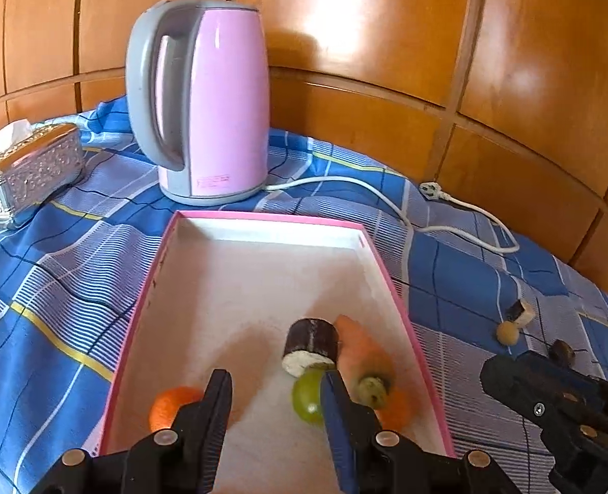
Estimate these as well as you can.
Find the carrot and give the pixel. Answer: (358, 343)
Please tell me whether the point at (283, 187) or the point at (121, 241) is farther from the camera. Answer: point at (283, 187)
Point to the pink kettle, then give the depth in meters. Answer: (201, 98), 0.286 m
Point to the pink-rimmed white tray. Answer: (262, 216)
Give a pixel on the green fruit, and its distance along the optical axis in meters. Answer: (308, 393), 0.156 m
